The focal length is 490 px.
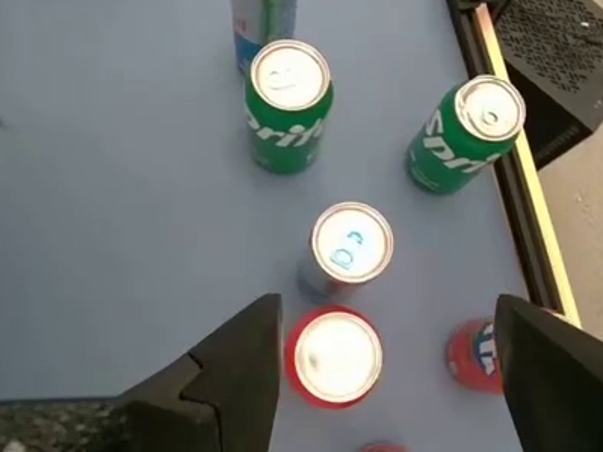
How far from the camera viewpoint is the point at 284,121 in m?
0.349

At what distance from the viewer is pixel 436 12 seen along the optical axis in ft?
1.695

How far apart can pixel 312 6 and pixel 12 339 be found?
15.96 inches

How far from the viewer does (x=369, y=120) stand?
47.7 centimetres

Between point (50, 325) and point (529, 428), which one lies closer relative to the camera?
point (529, 428)

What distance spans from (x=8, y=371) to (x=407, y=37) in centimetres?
46.9

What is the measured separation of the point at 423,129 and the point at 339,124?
0.094 m

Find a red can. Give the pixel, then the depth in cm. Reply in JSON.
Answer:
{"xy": [334, 356], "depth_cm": 28.8}

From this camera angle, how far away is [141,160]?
44.7 centimetres

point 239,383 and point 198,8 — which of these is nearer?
point 239,383

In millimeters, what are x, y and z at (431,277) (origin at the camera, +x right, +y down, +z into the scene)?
(118, 46, 434)

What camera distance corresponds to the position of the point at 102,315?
1.341 ft

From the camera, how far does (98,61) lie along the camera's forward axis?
46.9cm

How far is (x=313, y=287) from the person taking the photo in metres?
0.416

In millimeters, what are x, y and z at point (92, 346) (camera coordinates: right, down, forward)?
(-164, 96, 401)

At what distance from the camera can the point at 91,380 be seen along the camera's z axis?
394mm

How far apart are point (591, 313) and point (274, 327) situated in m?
1.467

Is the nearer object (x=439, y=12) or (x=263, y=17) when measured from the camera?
(x=263, y=17)
